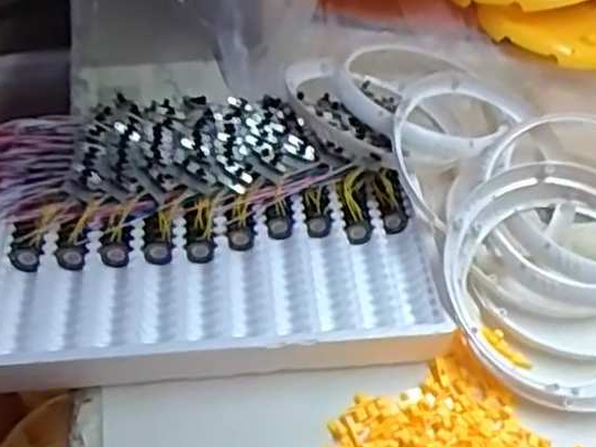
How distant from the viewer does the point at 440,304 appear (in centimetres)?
59.6

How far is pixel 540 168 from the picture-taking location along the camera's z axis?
0.61 metres

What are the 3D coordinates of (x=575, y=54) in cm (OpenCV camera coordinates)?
(30.6, -18.6, 82.3)

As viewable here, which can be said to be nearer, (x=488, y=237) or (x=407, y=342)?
(x=407, y=342)

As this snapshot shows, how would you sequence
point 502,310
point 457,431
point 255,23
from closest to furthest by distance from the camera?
point 457,431
point 502,310
point 255,23

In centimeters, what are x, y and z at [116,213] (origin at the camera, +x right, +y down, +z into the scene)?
(-14.5, -0.8, 63.4)

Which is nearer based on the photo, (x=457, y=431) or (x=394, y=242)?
(x=457, y=431)

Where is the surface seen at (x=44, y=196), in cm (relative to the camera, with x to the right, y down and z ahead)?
(-20.2, -2.2, 63.7)

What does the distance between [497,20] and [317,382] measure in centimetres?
47.9

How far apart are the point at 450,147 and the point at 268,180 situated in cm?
16.6

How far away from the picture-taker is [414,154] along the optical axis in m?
0.70

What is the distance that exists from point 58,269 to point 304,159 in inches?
8.68

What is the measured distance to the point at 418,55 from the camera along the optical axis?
2.741 feet

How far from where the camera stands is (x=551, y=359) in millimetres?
600

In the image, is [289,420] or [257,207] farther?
[257,207]

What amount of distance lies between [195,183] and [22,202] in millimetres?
136

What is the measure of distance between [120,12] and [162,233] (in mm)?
372

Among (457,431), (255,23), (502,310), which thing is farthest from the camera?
(255,23)

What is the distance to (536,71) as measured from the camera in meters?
0.85

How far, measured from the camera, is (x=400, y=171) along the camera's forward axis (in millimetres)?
660

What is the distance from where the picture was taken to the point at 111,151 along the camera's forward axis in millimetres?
660

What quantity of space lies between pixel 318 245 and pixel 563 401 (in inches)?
9.28

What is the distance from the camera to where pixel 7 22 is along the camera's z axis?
119.6cm
